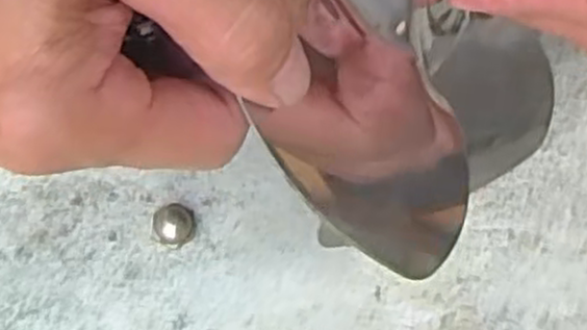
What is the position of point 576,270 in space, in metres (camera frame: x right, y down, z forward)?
(0.125, 0.047, 0.371)

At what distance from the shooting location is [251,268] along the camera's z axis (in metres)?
0.360

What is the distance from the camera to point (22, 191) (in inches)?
14.03

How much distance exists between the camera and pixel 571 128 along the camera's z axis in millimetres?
388

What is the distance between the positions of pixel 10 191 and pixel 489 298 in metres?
0.223

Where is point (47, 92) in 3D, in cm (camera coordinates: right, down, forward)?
(-5.2, -1.5, 16.2)

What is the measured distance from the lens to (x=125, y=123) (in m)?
0.177

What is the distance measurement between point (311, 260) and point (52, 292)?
118 millimetres

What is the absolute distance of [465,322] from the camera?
36.1cm

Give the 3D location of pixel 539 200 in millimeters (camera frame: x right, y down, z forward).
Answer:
(111, 16, 378)

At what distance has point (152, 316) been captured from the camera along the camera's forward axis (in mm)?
348

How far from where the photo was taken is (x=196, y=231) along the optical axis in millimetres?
361

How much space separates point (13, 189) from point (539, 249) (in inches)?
9.56

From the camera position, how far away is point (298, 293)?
0.358 m

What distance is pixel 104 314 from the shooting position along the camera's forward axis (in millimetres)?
347
